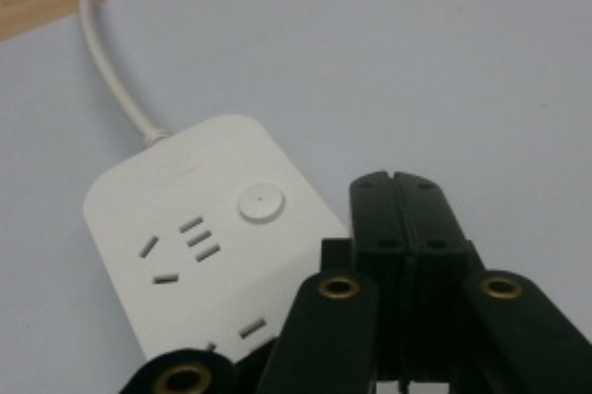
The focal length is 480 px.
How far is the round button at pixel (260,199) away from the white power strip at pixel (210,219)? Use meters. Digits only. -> 0.017
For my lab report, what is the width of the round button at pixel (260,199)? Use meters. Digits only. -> 0.014
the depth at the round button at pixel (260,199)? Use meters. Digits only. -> 0.151
